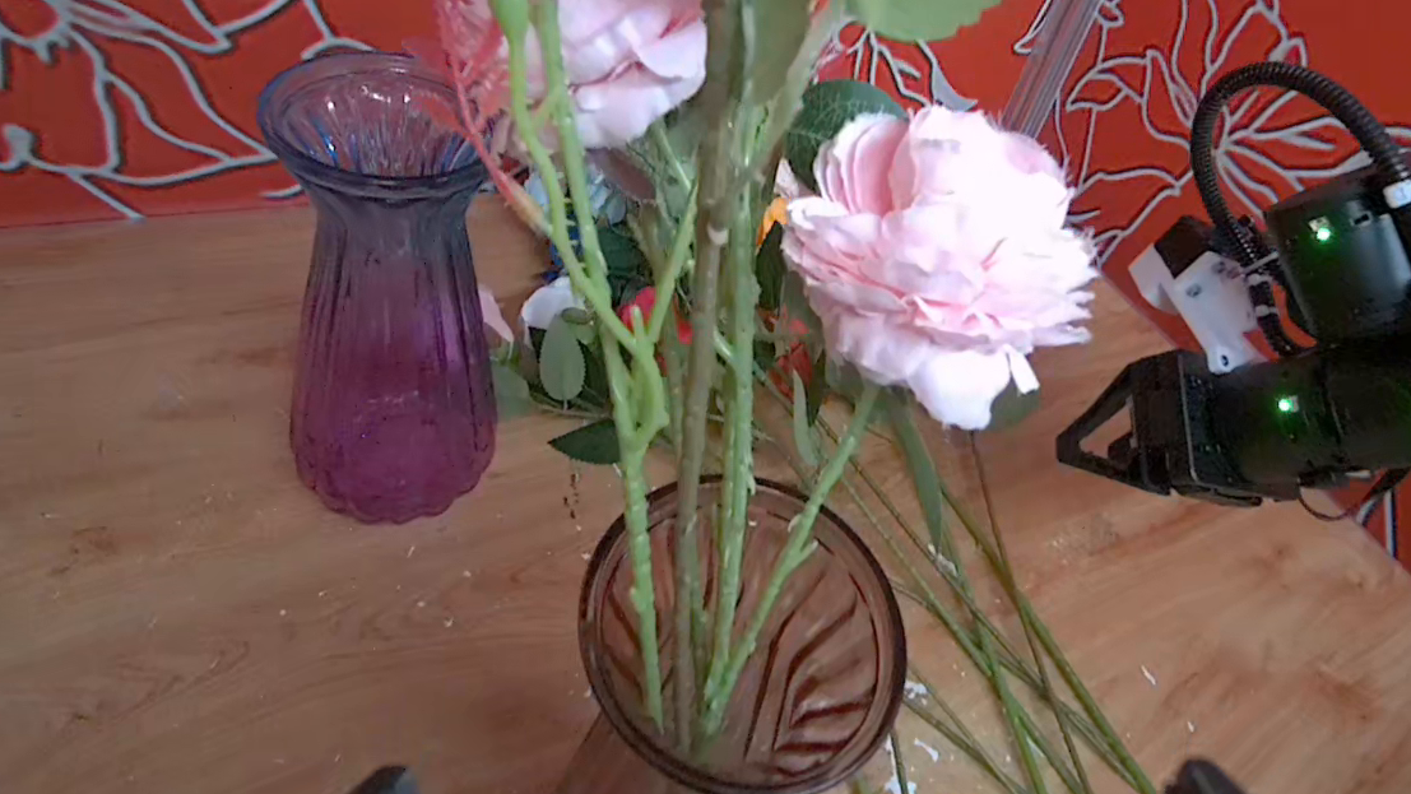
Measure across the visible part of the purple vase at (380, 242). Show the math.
Real size ≈ 22.9 cm
Edge pixels: (362, 52), (408, 521)
Apparent size = sqrt((408 - 362)^2 + (521 - 52)^2) = 471 px
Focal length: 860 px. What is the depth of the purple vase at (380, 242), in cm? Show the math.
Distance from the camera = focal length * real size / apparent size = 860 * 22.9 / 471 = 41.8 cm
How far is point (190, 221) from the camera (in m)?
0.598
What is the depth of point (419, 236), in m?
0.378
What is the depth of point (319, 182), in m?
0.336
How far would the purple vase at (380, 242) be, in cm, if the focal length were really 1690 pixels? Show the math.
Distance from the camera = focal length * real size / apparent size = 1690 * 22.9 / 471 = 82.2 cm
